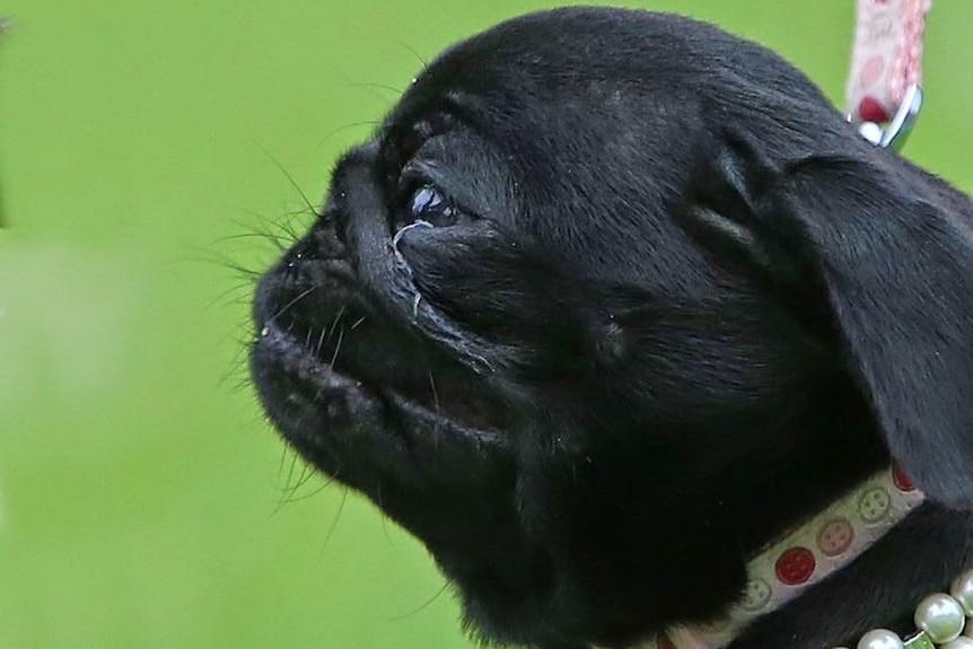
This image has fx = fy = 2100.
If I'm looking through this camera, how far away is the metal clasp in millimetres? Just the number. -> 432
